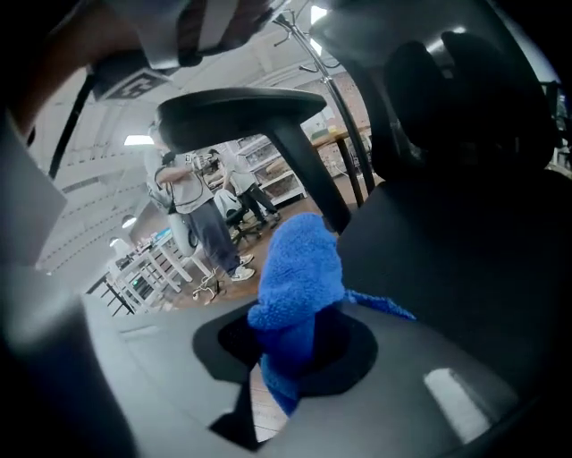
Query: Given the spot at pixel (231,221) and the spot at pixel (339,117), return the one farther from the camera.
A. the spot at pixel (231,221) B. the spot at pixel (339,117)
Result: B. the spot at pixel (339,117)
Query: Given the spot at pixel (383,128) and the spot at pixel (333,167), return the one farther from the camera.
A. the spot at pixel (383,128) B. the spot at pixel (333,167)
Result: B. the spot at pixel (333,167)
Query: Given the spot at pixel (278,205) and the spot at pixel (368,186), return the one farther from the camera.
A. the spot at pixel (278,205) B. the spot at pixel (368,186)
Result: A. the spot at pixel (278,205)
